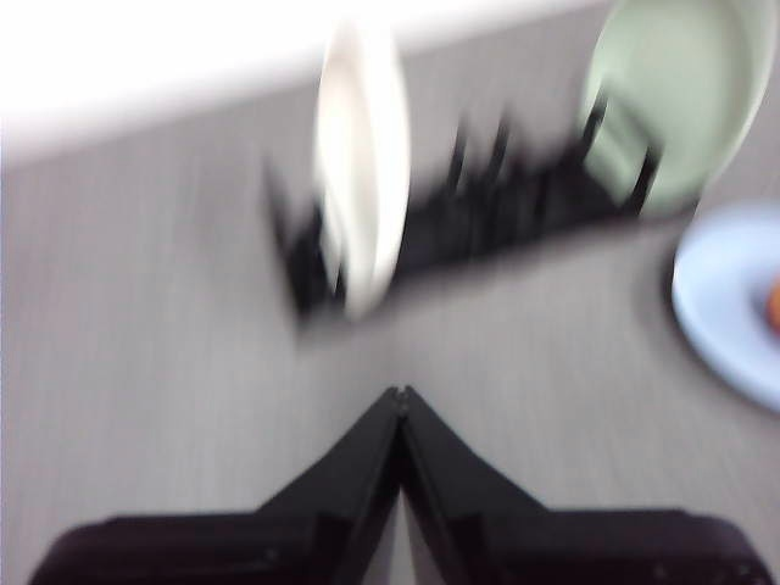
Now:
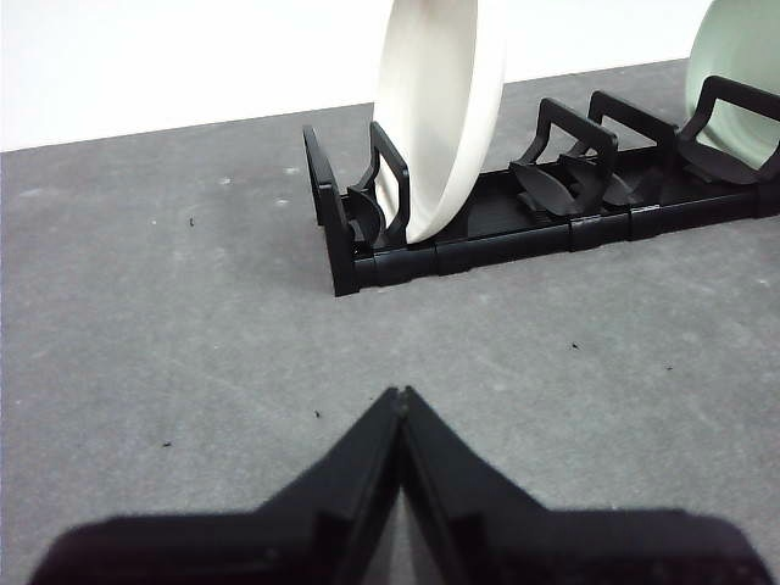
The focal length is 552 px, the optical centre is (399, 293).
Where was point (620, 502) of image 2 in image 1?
hidden
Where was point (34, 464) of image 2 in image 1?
[122, 463]
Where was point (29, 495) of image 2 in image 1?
[126, 484]
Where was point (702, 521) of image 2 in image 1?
on the gripper
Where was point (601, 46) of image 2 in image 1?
out of view
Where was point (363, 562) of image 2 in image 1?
on the gripper
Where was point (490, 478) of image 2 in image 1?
on the gripper
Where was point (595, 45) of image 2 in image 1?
out of view
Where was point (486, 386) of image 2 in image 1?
hidden
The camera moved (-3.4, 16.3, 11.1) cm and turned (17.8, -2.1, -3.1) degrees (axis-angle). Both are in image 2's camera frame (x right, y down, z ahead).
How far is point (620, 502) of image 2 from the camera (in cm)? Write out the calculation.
Match in image 1: hidden, so can't triangulate
Estimated depth ≈ 23.0 cm
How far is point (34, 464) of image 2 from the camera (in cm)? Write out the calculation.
Match in image 1: (122, 463)
Lens distortion: small
Without the rotation = (122, 463) rotated by (-17.8, 2.1, 3.1) degrees = (91, 654)
Disparity in y = 654 - 464 = 190 px
Pixels from centre = 654 - 293 = 361 px
Depth = (focal length · move down - pixels from centre · move ahead) / disparity = (552 · 16.3 - 361 · 11.1) / 190 = (8997.6 - 4007.1) / 190 = 4990.5 / 190 = 26.3 cm
